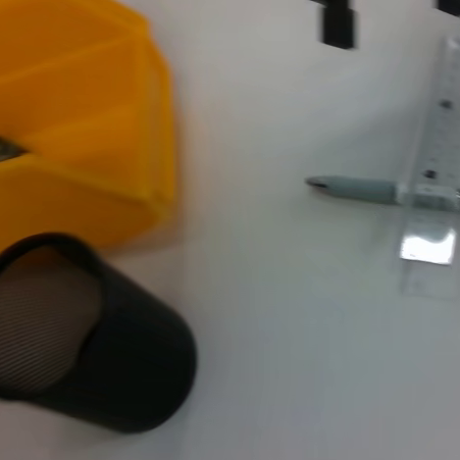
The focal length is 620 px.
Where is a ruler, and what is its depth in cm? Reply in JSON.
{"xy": [448, 114], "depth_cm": 36.3}
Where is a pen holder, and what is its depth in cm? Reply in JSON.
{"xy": [117, 370], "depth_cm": 29.7}
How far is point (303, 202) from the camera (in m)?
0.380
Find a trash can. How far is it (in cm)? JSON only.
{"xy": [66, 187], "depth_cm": 33.5}
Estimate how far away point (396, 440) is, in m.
0.307
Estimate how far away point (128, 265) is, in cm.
41.0
